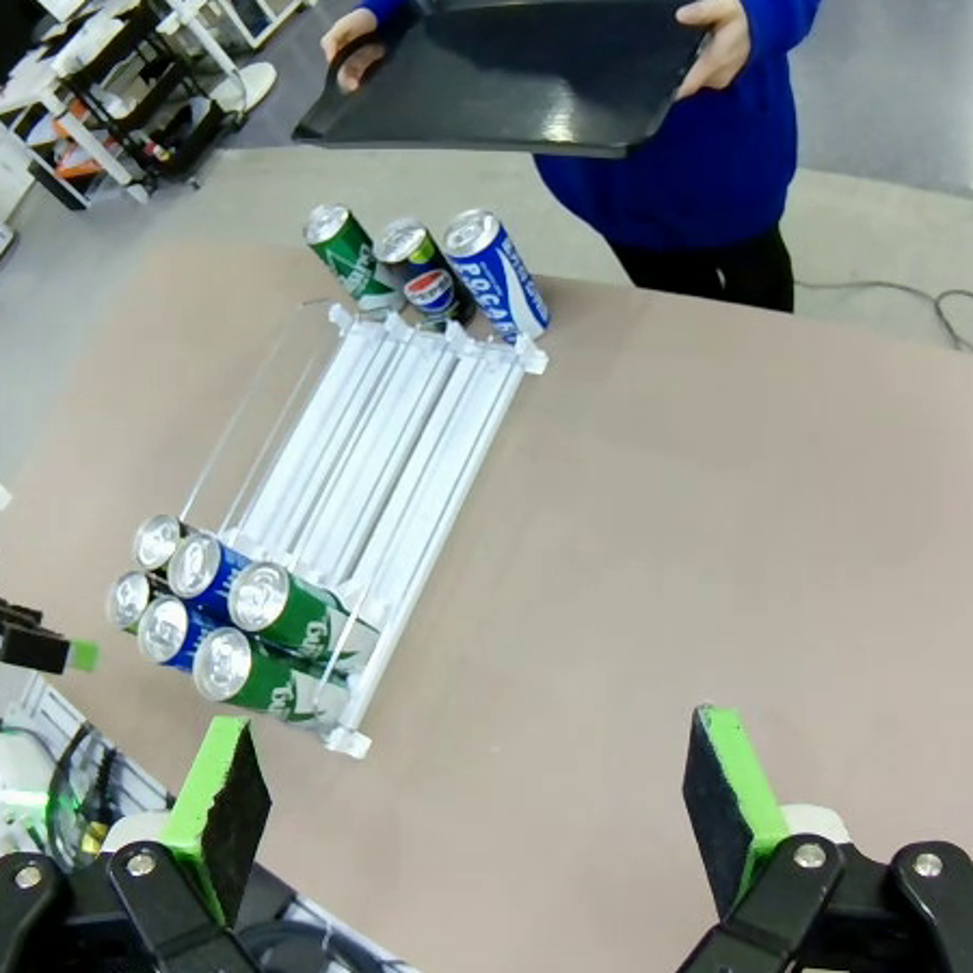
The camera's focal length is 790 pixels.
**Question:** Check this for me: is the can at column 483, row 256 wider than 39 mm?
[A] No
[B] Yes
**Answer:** B

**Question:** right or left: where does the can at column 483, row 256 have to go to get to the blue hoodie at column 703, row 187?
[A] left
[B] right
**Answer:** B

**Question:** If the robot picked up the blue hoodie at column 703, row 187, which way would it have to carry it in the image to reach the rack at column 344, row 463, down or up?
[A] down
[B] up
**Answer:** A

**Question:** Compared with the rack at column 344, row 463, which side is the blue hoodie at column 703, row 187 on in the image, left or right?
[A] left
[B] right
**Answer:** B

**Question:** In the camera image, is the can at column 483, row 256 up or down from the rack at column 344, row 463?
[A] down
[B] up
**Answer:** B

